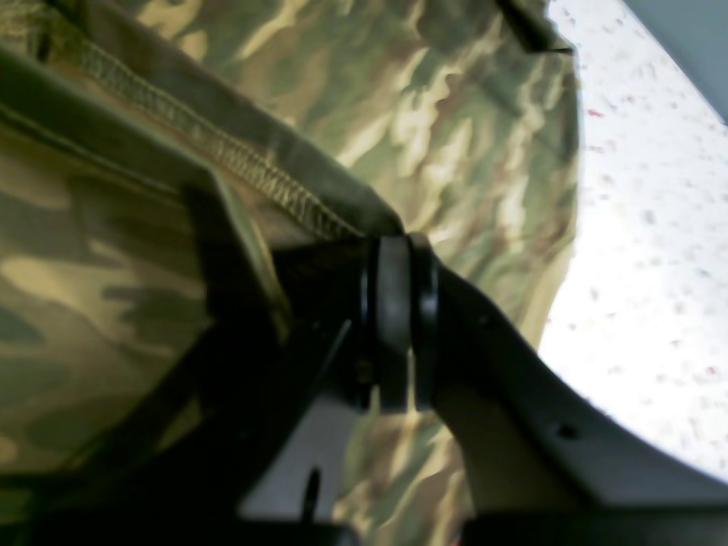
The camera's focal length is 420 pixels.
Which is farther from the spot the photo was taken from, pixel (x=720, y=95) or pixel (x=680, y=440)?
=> Pixel (x=720, y=95) is the farther one.
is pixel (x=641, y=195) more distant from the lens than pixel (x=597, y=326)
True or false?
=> True
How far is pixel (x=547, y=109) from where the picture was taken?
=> The depth is 12.6in.
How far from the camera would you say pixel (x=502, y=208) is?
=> The depth is 11.0in.
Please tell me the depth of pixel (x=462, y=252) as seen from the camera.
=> Looks like 10.2in.
